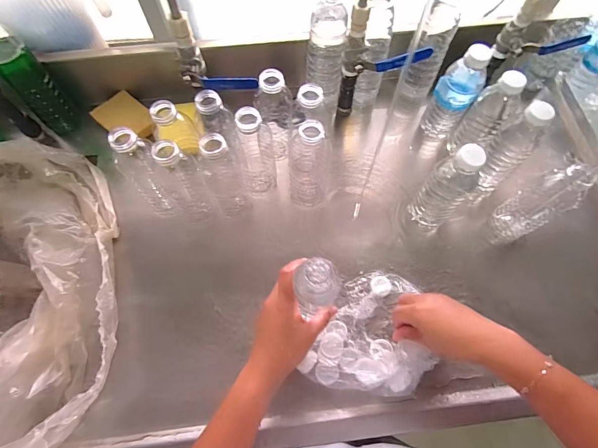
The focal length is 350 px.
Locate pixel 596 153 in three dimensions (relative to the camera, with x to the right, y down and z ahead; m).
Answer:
(0.520, -0.123, 0.605)

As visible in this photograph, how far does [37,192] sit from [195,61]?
36.2cm

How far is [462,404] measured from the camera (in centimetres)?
45.4

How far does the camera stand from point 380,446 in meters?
0.432

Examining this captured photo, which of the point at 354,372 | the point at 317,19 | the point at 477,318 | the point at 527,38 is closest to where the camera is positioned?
the point at 477,318

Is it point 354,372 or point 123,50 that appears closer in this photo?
point 354,372

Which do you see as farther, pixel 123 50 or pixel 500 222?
pixel 123 50

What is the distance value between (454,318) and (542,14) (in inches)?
23.71

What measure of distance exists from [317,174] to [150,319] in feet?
1.153

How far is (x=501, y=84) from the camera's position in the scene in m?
0.468

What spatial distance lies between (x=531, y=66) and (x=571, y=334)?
1.544ft

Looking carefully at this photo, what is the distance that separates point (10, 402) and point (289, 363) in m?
0.340

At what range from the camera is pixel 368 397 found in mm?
474

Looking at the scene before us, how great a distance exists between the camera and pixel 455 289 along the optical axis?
0.529 m

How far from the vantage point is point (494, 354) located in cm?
37.7

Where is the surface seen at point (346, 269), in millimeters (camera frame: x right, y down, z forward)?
(74, 72, 544)

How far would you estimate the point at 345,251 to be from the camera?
0.555 meters

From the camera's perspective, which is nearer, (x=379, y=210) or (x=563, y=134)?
(x=379, y=210)

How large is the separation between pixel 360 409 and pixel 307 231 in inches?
10.45

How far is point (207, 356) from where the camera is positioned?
49.6 cm

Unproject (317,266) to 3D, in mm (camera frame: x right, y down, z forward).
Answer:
(20, 45, 370)

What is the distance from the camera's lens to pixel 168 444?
447mm

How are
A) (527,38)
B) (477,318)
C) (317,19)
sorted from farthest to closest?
1. (527,38)
2. (317,19)
3. (477,318)
